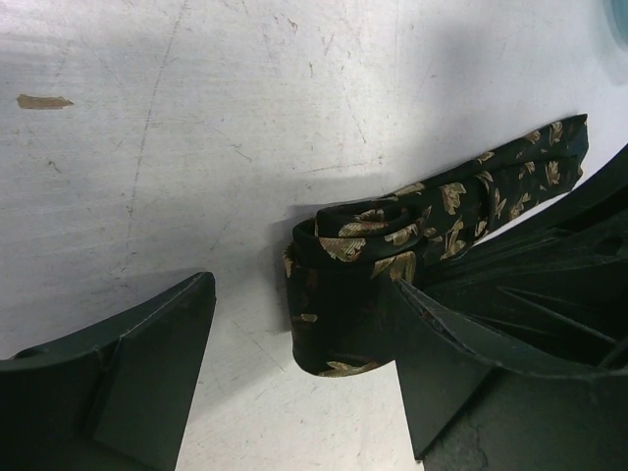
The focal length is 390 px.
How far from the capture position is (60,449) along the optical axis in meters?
0.065

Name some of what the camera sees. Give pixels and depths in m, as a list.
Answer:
- small coil (343, 259): 0.147 m

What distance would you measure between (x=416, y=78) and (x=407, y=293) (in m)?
0.135

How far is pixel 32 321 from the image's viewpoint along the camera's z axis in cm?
11.5

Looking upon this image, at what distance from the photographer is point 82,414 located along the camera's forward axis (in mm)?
67

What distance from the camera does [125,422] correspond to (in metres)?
0.082

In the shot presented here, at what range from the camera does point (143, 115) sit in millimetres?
121

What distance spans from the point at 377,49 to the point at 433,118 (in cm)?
6.2

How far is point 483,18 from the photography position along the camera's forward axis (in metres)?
0.230

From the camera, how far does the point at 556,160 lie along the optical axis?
347 mm

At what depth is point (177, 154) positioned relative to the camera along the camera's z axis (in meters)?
0.131

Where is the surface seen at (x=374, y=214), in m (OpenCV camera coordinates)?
(0.027, -0.011, 0.169)

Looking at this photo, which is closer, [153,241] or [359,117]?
[153,241]

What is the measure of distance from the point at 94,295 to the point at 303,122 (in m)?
0.103

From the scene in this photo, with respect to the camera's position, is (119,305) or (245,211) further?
(245,211)

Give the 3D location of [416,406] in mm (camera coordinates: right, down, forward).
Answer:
(29, 46, 106)

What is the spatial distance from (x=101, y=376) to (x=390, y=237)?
0.111 metres

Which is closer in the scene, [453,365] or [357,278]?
[453,365]
